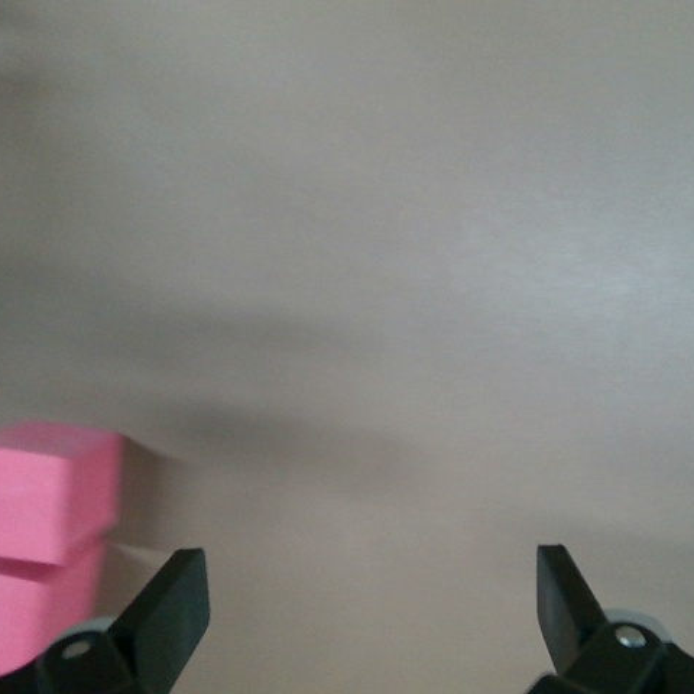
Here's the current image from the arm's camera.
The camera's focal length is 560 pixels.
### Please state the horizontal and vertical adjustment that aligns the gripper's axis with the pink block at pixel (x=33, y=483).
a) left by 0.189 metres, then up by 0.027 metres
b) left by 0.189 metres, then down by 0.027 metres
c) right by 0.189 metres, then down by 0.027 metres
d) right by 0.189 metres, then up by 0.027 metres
b)

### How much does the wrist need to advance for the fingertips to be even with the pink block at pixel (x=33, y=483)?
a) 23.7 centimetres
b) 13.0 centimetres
b)

